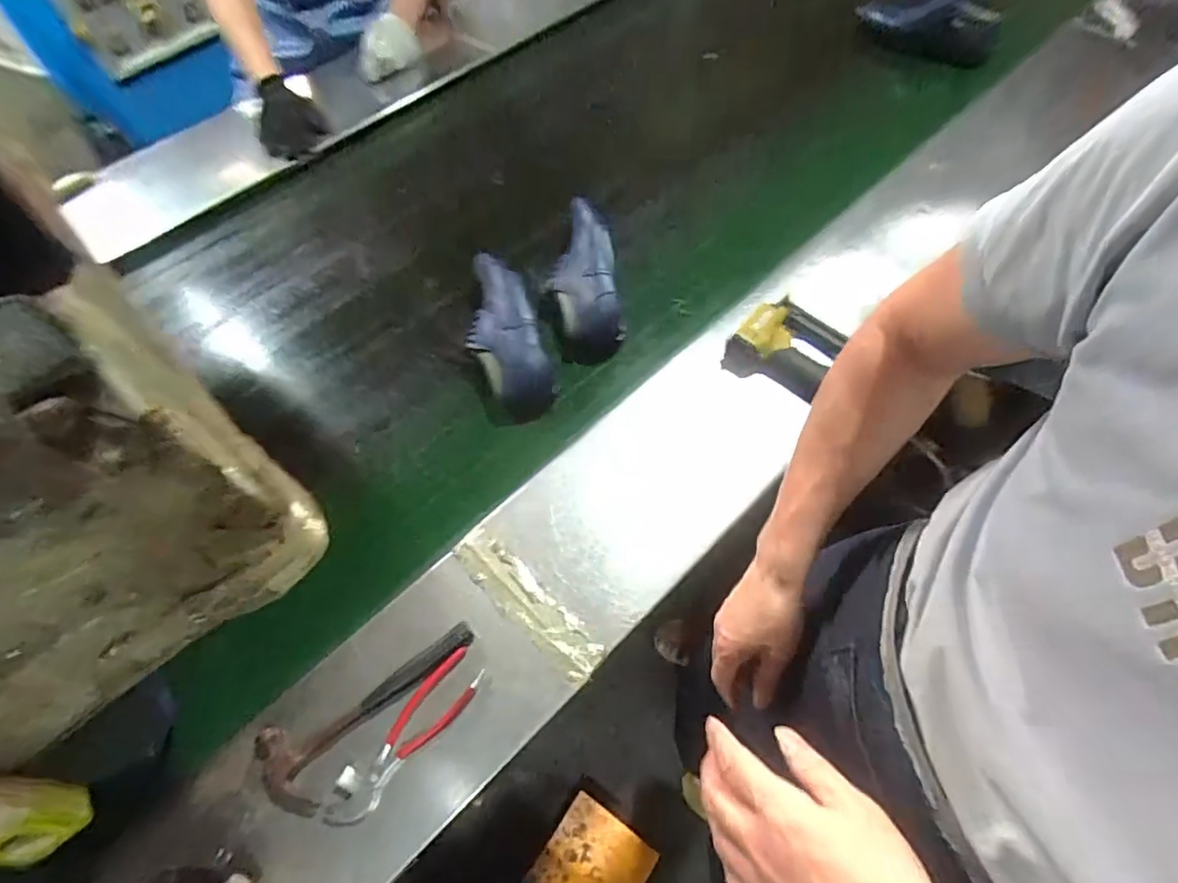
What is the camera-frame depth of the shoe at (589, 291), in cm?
86.9
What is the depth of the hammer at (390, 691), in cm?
61.0
